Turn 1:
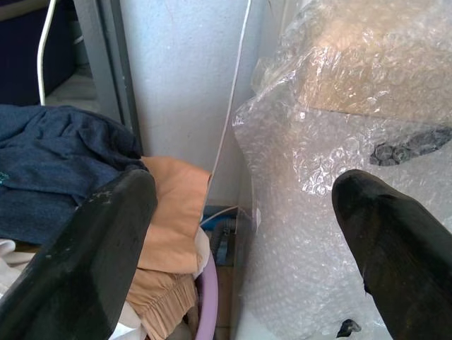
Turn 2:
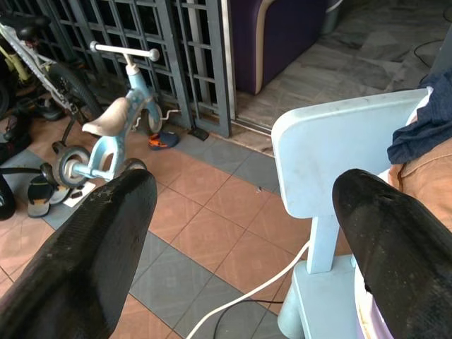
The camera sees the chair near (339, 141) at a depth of 15.4 inches.
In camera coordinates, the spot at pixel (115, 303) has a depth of 2.7 inches.
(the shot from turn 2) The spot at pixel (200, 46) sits 44.0 inches from the camera.
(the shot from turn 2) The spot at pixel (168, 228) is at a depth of 41.8 inches.
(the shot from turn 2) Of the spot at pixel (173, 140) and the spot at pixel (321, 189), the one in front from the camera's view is the spot at pixel (321, 189).
